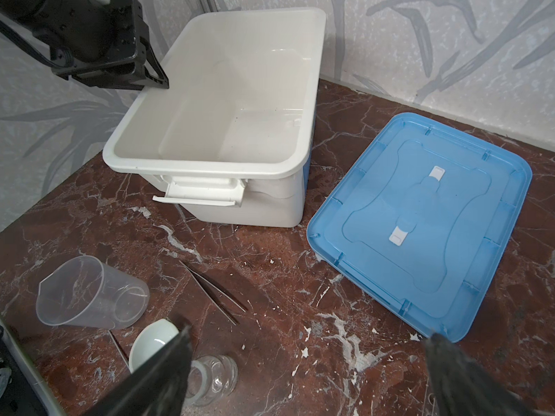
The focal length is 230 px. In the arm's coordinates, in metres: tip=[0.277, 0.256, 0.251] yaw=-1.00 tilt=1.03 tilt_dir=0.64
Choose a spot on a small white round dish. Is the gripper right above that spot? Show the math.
Small white round dish: pixel (160, 331)
Where the gripper would land: (323, 358)
Error right in the picture ~ -0.218 m
Error up in the picture ~ 0.031 m
Picture right, in the arm's axes = (cos(yaw), sin(yaw)) = (cos(-1.00), sin(-1.00)) = (0.540, -0.841)
Picture up, in the arm's axes = (-sin(yaw), cos(yaw)) = (0.841, 0.540)
Move = error right * picture right + error up * picture up = -0.218 * (0.540, -0.841) + 0.031 * (0.841, 0.540) = (-0.092, 0.200) m
Goal = tip + move = (0.277, 0.256) + (-0.092, 0.200) = (0.185, 0.456) m
Length of the move = sqrt((-0.092)**2 + 0.200**2) = 0.220 m
Lined up (within 0.02 m)? 0.220 >= 0.02, so no
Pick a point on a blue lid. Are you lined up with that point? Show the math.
Blue lid: pixel (412, 224)
Where the gripper would land: (323, 358)
Error right in the picture ~ 0.148 m
Error up in the picture ~ 0.169 m
Picture right, in the arm's axes = (cos(yaw), sin(yaw)) = (cos(-1.00), sin(-1.00)) = (0.540, -0.841)
Picture up, in the arm's axes = (-sin(yaw), cos(yaw)) = (0.841, 0.540)
Move = error right * picture right + error up * picture up = 0.148 * (0.540, -0.841) + 0.169 * (0.841, 0.540) = (0.222, -0.033) m
Goal = tip + move = (0.277, 0.256) + (0.222, -0.033) = (0.499, 0.223) m
Length of the move = sqrt(0.222**2 + (-0.033)**2) = 0.224 m
Lined up (within 0.02 m)? 0.224 >= 0.02, so no
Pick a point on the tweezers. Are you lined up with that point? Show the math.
Tweezers: pixel (193, 272)
Where the gripper would land: (323, 358)
Error right in the picture ~ -0.197 m
Error up in the picture ~ 0.109 m
Picture right, in the arm's axes = (cos(yaw), sin(yaw)) = (cos(-1.00), sin(-1.00)) = (0.540, -0.841)
Picture up, in the arm's axes = (-sin(yaw), cos(yaw)) = (0.841, 0.540)
Move = error right * picture right + error up * picture up = -0.197 * (0.540, -0.841) + 0.109 * (0.841, 0.540) = (-0.015, 0.225) m
Goal = tip + move = (0.277, 0.256) + (-0.015, 0.225) = (0.262, 0.481) m
Length of the move = sqrt((-0.015)**2 + 0.225**2) = 0.225 m
Lined up (within 0.02 m)? 0.225 >= 0.02, so no
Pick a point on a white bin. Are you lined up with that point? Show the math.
White bin: pixel (215, 136)
Where the gripper would land: (323, 358)
Error right in the picture ~ -0.194 m
Error up in the picture ~ 0.353 m
Picture right, in the arm's axes = (cos(yaw), sin(yaw)) = (cos(-1.00), sin(-1.00)) = (0.540, -0.841)
Picture up, in the arm's axes = (-sin(yaw), cos(yaw)) = (0.841, 0.540)
Move = error right * picture right + error up * picture up = -0.194 * (0.540, -0.841) + 0.353 * (0.841, 0.540) = (0.192, 0.354) m
Goal = tip + move = (0.277, 0.256) + (0.192, 0.354) = (0.469, 0.610) m
Length of the move = sqrt(0.192**2 + 0.354**2) = 0.403 m
Lined up (within 0.02 m)? 0.403 >= 0.02, so no
